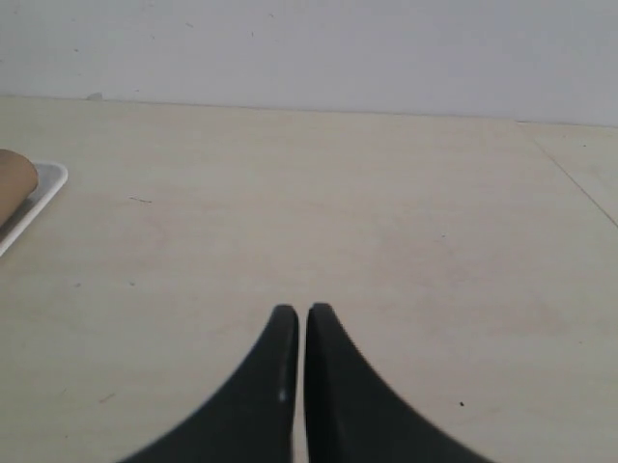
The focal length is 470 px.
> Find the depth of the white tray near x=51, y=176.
Approximately 48.3 cm.
